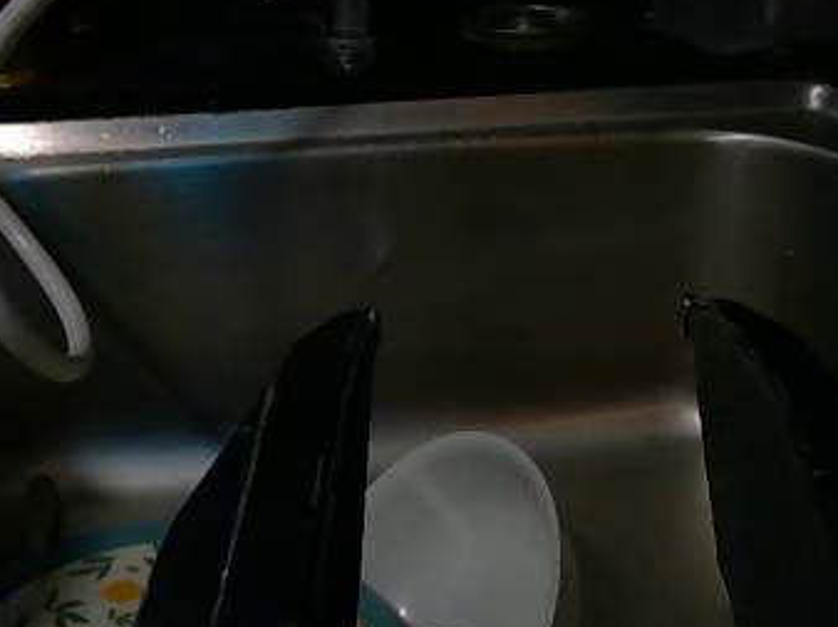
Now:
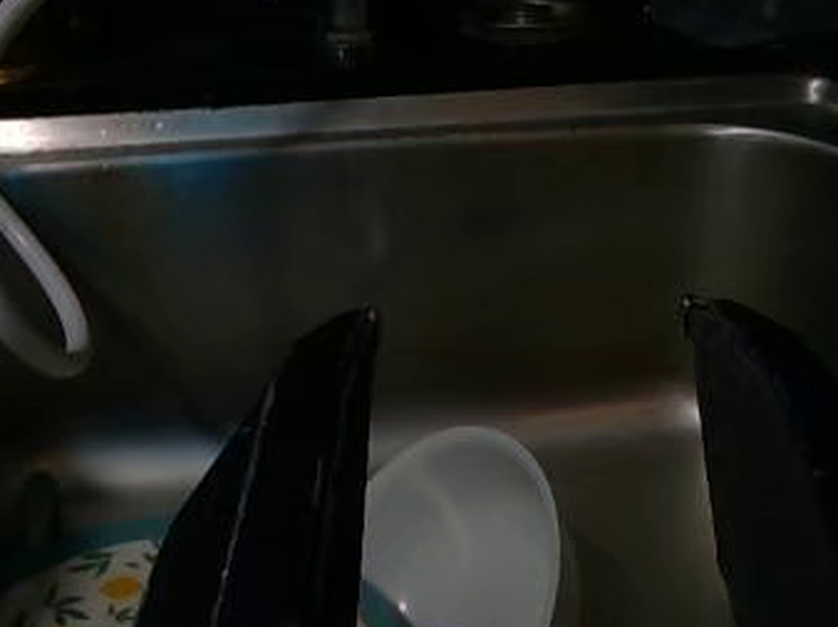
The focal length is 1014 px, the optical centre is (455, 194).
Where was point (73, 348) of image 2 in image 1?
[74, 351]
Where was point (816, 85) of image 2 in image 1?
[818, 92]
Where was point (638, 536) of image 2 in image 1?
[638, 542]
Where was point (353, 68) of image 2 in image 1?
[354, 72]
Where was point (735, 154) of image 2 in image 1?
[736, 160]
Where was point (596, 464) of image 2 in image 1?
[596, 470]
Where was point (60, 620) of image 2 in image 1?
[61, 624]
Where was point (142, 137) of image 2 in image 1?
[144, 141]
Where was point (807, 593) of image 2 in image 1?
on the gripper
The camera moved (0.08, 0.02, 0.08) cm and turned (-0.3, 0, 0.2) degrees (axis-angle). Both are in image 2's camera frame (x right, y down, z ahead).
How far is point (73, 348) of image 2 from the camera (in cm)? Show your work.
Same point in image 1: (74, 351)
Lens distortion: small
Without the rotation = (74, 351) rotated by (0.3, 0, -0.2) degrees = (75, 347)
Parallax in x = 75 - 73 = 2 px, too small to triangulate
Depth by eye ≈ 44.3 cm
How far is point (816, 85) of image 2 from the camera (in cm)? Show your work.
Same point in image 1: (818, 92)
Lens distortion: small
Without the rotation = (818, 92) rotated by (0.3, 0, -0.2) degrees = (818, 85)
Parallax in x = 818 - 816 = 2 px, too small to triangulate
Depth by eye ≈ 57.1 cm
